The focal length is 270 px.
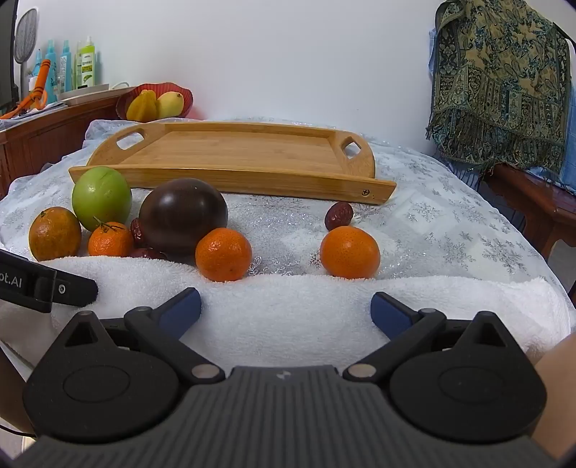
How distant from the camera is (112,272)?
0.474 ft

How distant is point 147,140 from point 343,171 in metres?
0.322

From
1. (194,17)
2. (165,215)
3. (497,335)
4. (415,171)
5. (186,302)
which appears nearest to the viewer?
(497,335)

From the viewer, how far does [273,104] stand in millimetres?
742

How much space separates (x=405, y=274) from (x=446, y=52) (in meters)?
0.770

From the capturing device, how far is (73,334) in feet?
0.200

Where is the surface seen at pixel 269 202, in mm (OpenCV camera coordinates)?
(-16, -27, 255)

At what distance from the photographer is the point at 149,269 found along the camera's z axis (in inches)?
6.04

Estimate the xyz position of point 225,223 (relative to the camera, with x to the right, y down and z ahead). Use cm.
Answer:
(-4.2, -0.5, 18.4)

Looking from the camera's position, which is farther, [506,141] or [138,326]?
[506,141]

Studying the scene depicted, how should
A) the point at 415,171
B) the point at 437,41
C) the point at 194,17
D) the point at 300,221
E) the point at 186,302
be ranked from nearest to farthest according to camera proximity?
1. the point at 186,302
2. the point at 300,221
3. the point at 415,171
4. the point at 437,41
5. the point at 194,17

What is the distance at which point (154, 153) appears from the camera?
35.0 cm

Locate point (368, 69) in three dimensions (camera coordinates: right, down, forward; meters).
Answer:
(0.243, -0.472, 0.658)

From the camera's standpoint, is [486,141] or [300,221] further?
[486,141]

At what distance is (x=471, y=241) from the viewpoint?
0.238 metres

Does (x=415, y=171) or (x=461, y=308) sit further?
(x=415, y=171)

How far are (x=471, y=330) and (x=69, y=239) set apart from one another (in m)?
0.255

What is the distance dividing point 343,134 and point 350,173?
153mm

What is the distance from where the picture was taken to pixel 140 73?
2.271 ft

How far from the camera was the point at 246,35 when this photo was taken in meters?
0.630

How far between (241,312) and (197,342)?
30 millimetres

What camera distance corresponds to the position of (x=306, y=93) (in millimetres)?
716

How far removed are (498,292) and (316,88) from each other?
73.3 cm
